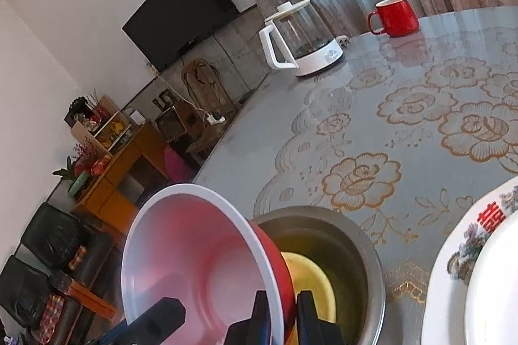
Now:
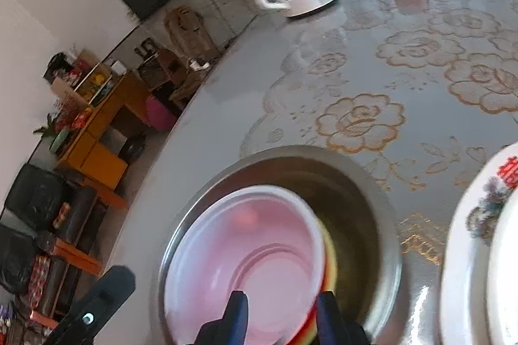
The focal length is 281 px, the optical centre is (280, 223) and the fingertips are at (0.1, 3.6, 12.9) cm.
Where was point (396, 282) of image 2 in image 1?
[381, 322]
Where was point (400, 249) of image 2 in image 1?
[387, 293]
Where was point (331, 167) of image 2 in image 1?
[329, 223]
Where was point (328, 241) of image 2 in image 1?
[329, 289]
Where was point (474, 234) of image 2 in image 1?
[455, 276]
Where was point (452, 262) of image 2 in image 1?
[433, 302]
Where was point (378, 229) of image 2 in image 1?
[368, 276]
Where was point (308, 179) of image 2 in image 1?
[312, 235]
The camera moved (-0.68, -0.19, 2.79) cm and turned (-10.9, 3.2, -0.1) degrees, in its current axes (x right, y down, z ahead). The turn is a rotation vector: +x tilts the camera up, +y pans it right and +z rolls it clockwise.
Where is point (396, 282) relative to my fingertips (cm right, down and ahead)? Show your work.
Same point in image 1: (381, 322)
Lens distortion: large, but it mostly cancels out here
Corrected for the turn = (381, 322) rotated by (10.9, -3.2, 0.1) degrees = (359, 264)
Parallax in x = 359 - 396 = -37 px
Pixels from centre = 359 - 280 = 79 px
Depth = (focal length * move right - pixels from centre * move ahead) / parallax = (281 * (-0.68) - 79 * 2.79) / (-37) = (-191.08 - 220.41) / (-37) = -411.49 / (-37) = 11.1 cm
Right of the camera ~ 4.9 cm
Down from the camera ~ 2.5 cm
Offset = (right, down, depth) - fingertips = (4.9, 2.5, 11.1) - (0.1, 3.6, 12.9) = (4.8, -1.1, -1.8) cm
Between the fingers? maybe
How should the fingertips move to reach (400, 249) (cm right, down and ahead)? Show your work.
Same point in image 1: (387, 293)
Lens distortion: small
Corrected for the turn = (387, 293) rotated by (10.9, -3.2, 0.1) degrees = (367, 238)
Parallax in x = 367 - 400 = -33 px
Pixels from centre = 367 - 280 = 87 px
Depth = (focal length * move right - pixels from centre * move ahead) / parallax = (281 * (-0.68) - 87 * 2.79) / (-33) = (-191.08 - 242.73) / (-33) = -433.81 / (-33) = 13.1 cm
Right of the camera ~ 6.0 cm
Down from the camera ~ 1.3 cm
Offset = (right, down, depth) - fingertips = (6.0, 1.3, 13.1) - (0.1, 3.6, 12.9) = (5.9, -2.3, 0.2) cm
Between the fingers? no
